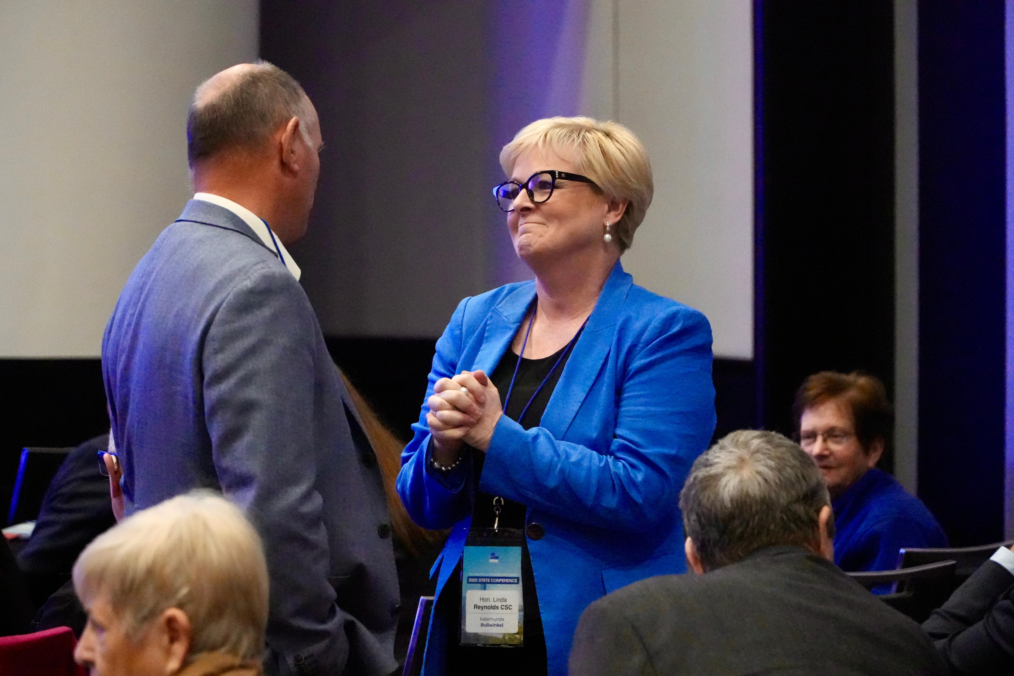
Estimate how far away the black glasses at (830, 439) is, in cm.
921.8
